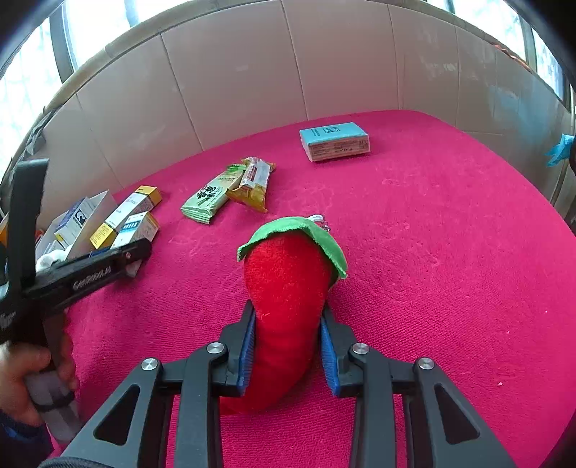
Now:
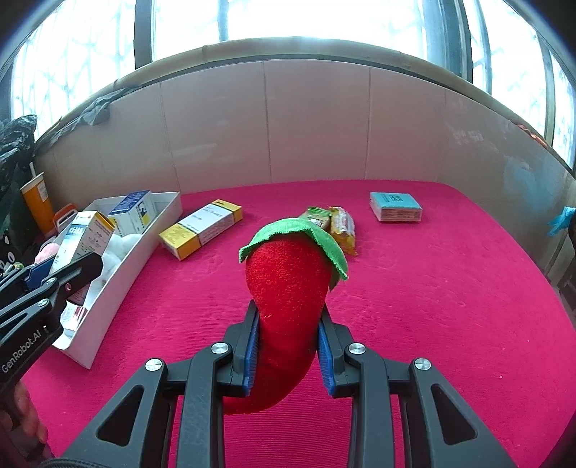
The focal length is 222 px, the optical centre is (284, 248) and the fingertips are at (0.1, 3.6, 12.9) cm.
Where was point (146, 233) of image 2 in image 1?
[75, 241]
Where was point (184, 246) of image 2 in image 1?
[103, 244]
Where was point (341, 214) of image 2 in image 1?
[250, 164]
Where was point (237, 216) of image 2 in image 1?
[155, 198]
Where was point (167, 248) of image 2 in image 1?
[95, 249]
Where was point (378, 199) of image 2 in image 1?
[306, 136]
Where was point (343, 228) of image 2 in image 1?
[245, 181]
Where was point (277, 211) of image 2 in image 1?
[196, 180]
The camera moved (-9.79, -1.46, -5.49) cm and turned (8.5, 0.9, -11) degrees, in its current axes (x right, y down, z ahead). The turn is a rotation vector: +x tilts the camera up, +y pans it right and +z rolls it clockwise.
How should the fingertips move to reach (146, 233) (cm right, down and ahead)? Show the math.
Match in image 1: (75, 241)
Lens distortion: too large to triangulate
Estimated depth ~ 25.1 cm
Right of the camera ~ -18.3 cm
Down from the camera ~ -2.0 cm
Offset = (right, down, depth) - fingertips = (-18.3, -2.0, 25.1) - (0.1, 3.6, 12.9) = (-18.4, -5.6, 12.2) cm
Between the fingers? no
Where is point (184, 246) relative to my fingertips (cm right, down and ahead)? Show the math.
Match in image 1: (103, 244)
Lens distortion: too large to triangulate
Estimated depth ~ 25.9 cm
Right of the camera ~ -12.7 cm
Down from the camera ~ -0.2 cm
Offset = (right, down, depth) - fingertips = (-12.7, -0.2, 25.9) - (0.1, 3.6, 12.9) = (-12.8, -3.8, 13.0) cm
Between the fingers? no
